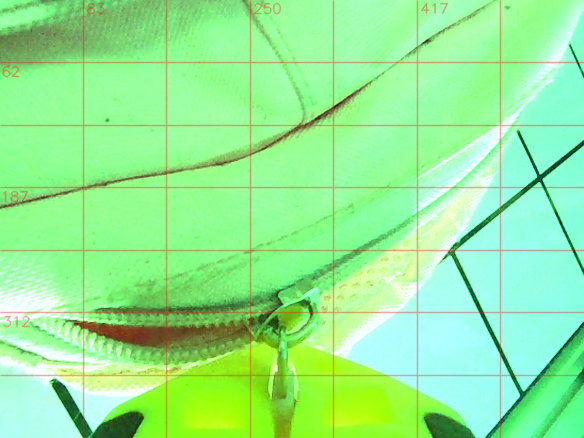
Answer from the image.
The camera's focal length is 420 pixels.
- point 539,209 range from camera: 28.8 cm
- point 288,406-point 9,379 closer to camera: Point 288,406
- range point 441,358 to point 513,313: 6.4 cm
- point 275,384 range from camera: 7.4 cm
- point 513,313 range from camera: 26.4 cm
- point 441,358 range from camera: 23.4 cm
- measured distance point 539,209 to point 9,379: 30.9 cm
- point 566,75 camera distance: 32.1 cm
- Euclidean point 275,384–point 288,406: 0.7 cm
